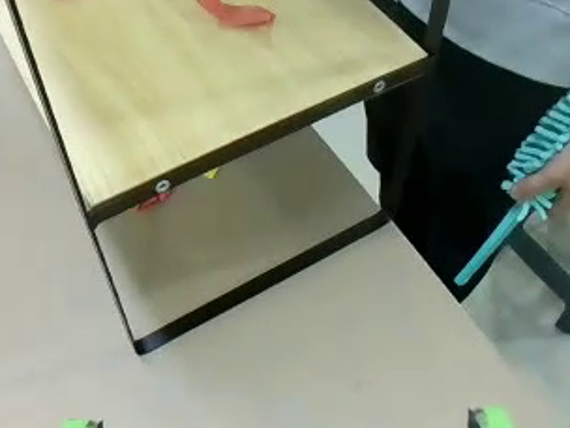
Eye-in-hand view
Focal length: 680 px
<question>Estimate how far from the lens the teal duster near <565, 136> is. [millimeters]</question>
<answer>The depth is 590 mm.</answer>
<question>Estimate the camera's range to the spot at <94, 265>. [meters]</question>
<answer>Roughly 0.463 m.</answer>
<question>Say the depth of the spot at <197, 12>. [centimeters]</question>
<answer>Its depth is about 36.1 cm.</answer>
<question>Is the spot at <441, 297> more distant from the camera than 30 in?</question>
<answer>no</answer>
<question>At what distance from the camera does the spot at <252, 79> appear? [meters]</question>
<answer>Estimated at 0.329 m.</answer>
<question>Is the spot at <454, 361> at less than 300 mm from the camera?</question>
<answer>no</answer>
